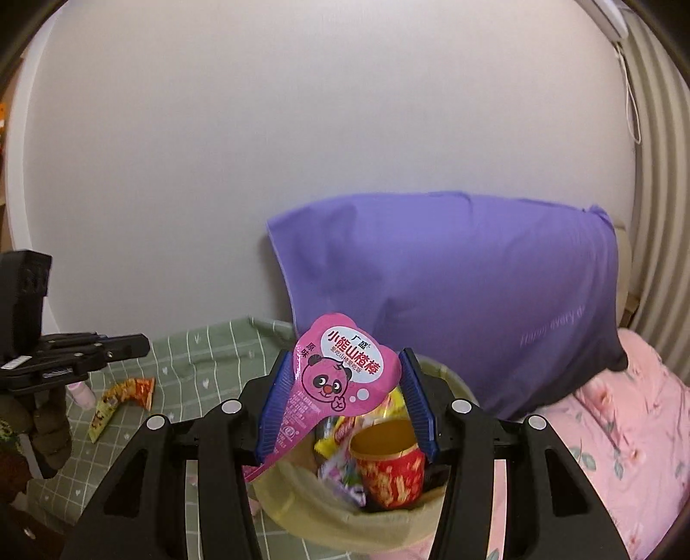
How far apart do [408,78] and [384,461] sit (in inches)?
22.04

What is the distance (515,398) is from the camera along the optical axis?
470mm

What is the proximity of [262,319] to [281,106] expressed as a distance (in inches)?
14.08

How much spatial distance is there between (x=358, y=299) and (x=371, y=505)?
0.881 feet

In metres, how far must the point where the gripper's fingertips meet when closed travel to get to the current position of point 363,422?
0.183

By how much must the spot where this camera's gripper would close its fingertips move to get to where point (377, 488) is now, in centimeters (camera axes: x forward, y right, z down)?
(6.4, 2.9, 14.5)

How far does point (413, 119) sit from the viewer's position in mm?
402

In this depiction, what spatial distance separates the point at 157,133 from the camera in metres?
0.299

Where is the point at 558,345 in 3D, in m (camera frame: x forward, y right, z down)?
(0.495, 0.528, 0.140)

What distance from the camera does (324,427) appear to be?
276mm

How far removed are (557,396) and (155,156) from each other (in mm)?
1137

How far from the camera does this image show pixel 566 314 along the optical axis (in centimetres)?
50.7

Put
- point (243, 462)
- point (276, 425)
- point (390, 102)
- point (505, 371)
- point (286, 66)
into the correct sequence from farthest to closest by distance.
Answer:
point (505, 371) > point (390, 102) > point (286, 66) > point (276, 425) > point (243, 462)

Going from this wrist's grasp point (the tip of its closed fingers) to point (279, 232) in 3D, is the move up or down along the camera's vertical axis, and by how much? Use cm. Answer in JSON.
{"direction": "up", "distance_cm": 12.2}

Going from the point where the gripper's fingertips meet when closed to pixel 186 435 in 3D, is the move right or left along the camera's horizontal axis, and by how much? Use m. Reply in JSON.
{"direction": "left", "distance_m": 0.054}

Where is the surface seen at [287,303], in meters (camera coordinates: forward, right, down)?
(0.485, -0.104, 0.025)

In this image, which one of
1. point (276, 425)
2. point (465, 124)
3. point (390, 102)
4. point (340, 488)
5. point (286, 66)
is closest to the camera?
point (276, 425)

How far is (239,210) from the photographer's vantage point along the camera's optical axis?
1.299 ft

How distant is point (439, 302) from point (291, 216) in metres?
0.258

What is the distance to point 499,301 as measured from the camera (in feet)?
1.399

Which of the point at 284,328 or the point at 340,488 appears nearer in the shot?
the point at 340,488

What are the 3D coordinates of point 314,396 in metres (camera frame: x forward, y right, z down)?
(0.112, -0.014, 0.048)

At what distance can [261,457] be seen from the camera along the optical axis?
6.8cm

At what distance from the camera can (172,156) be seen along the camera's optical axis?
326 millimetres

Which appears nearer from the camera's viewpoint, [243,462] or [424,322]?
[243,462]

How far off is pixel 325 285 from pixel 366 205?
14.0 centimetres

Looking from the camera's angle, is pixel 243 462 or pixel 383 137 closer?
pixel 243 462
